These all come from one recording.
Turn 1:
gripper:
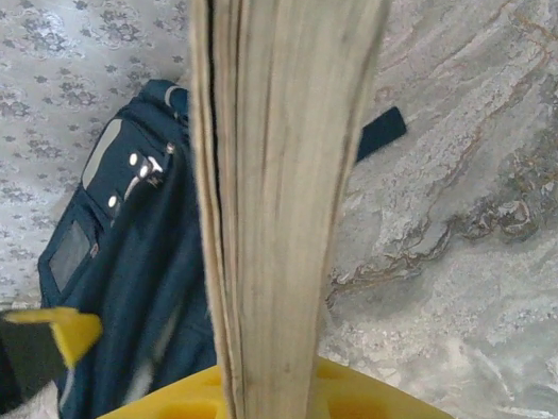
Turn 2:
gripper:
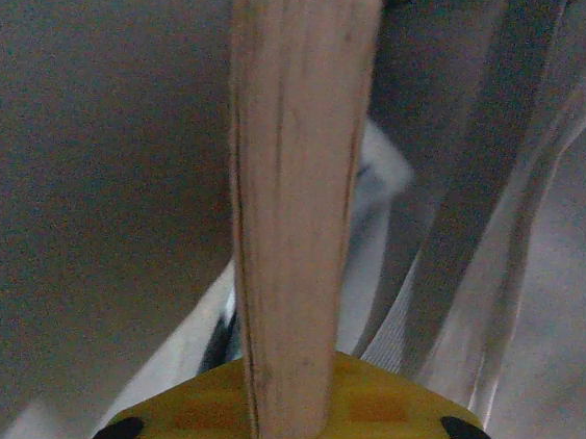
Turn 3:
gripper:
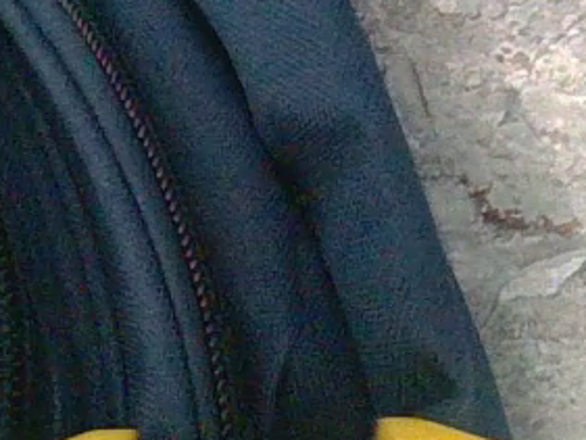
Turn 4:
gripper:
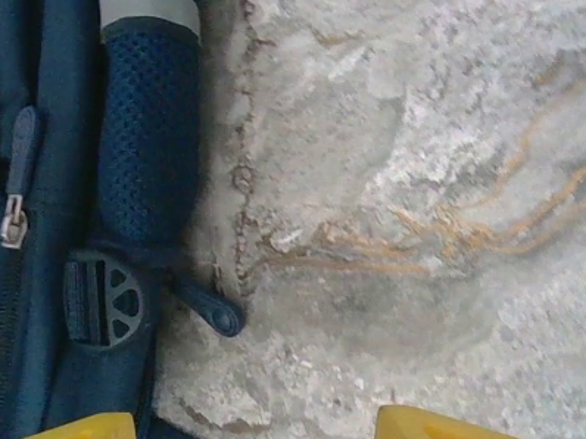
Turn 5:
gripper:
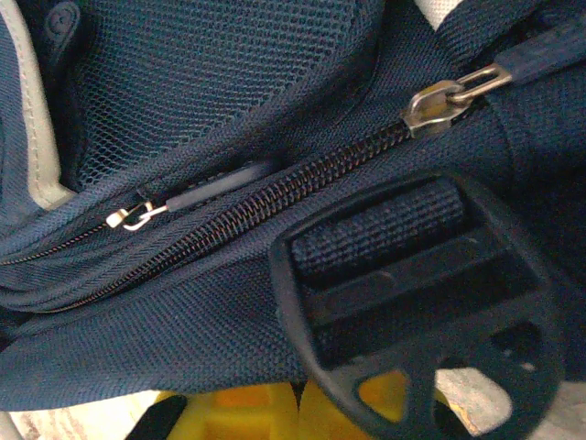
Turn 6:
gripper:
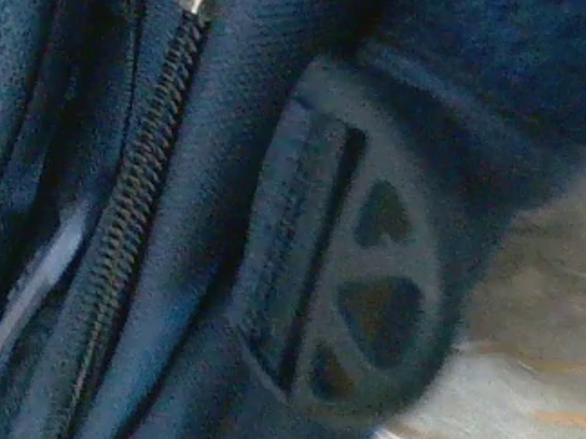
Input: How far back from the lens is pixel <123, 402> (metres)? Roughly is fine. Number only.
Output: 0.10
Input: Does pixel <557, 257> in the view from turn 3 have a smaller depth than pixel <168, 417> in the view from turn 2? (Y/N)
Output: N
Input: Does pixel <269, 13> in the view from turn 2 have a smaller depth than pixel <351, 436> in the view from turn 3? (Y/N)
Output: Y
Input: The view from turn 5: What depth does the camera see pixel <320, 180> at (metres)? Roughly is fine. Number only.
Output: 0.08
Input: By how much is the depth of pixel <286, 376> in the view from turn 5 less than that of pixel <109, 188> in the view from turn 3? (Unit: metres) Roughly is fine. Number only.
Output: 0.04
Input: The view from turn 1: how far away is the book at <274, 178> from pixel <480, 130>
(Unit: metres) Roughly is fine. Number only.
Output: 0.26
